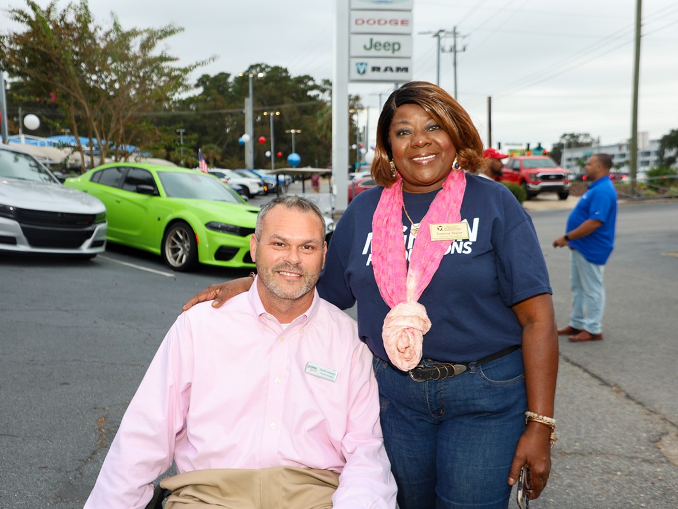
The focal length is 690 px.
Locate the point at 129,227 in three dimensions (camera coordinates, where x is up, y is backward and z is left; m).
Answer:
(0.42, -10.77, 3.25)

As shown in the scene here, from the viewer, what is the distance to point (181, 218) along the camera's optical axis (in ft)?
32.3

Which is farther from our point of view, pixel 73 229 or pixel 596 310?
pixel 73 229

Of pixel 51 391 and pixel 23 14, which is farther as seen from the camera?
pixel 23 14

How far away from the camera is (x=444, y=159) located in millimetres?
2284

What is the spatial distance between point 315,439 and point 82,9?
49.8 ft

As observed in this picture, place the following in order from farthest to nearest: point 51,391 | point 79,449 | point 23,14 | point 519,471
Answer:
point 23,14 → point 51,391 → point 79,449 → point 519,471

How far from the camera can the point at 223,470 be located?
7.38 feet

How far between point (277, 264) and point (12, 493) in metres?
1.90

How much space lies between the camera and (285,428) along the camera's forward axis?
7.57ft

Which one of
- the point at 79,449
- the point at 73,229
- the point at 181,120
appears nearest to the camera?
the point at 79,449

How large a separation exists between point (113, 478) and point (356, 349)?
889 millimetres

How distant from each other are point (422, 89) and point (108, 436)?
2.84 meters

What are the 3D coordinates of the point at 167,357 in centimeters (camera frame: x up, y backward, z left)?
(-34, -233, 57)

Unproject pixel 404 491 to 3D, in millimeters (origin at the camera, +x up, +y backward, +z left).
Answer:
(-800, -2345, -221)

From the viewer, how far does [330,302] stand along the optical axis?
8.63ft

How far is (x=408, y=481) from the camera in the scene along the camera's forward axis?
2312 millimetres

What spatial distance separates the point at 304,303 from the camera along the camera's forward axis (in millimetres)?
2500

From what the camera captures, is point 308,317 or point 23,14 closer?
point 308,317

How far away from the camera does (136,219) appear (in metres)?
10.6

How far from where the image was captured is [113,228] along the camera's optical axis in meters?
11.1

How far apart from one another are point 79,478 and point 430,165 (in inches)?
96.5

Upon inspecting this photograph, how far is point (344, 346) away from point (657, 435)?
8.97ft
